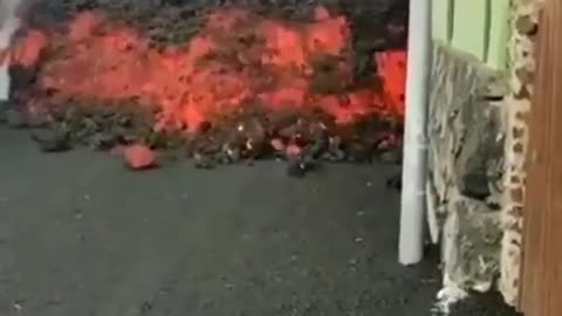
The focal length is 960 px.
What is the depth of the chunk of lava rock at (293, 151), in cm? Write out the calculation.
Edges: (284, 151), (301, 150)
Real size ≈ 8.5 cm
Size in pixels = sqrt((301 - 284)^2 + (151 - 150)^2) = 17 px
Depth = focal length * real size / size in pixels = 960 * 8.5 / 17 = 480.0 cm
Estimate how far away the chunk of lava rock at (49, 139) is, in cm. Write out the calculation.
Edges: (31, 137), (69, 137)
Real size ≈ 19.4 cm
Size in pixels = 69 - 31 = 38 px
Depth = focal length * real size / size in pixels = 960 * 19.4 / 38 = 490.1 cm
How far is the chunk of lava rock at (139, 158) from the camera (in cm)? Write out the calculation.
Edges: (123, 156), (156, 156)
Real size ≈ 16.0 cm
Size in pixels = 156 - 123 = 33 px
Depth = focal length * real size / size in pixels = 960 * 16.0 / 33 = 465.5 cm
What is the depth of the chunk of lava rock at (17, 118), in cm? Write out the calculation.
Edges: (6, 119), (25, 119)
Real size ≈ 10.5 cm
Size in pixels = 25 - 6 = 19 px
Depth = focal length * real size / size in pixels = 960 * 10.5 / 19 = 530.5 cm
